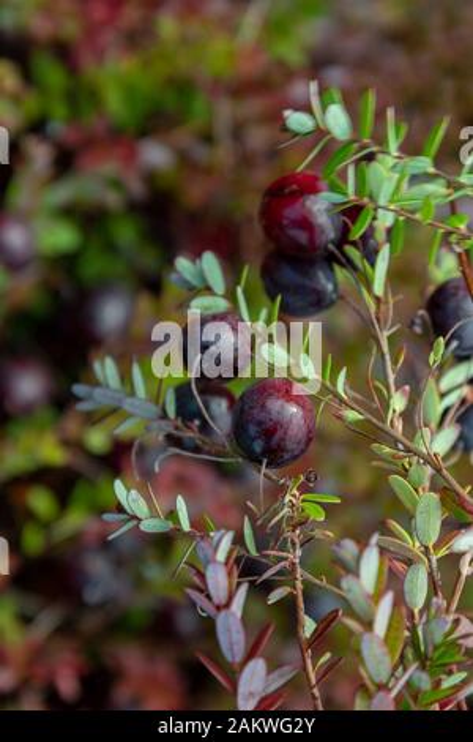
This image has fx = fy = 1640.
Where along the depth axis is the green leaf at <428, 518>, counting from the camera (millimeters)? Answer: 291 mm.
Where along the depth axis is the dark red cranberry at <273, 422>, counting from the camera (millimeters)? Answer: 313 mm.
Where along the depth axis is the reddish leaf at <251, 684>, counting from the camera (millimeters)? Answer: 275 mm.
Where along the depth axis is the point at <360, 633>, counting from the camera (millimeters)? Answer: 269 mm.
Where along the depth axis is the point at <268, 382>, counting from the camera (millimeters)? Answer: 317 mm.
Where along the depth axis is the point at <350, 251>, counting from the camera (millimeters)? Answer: 339 mm.
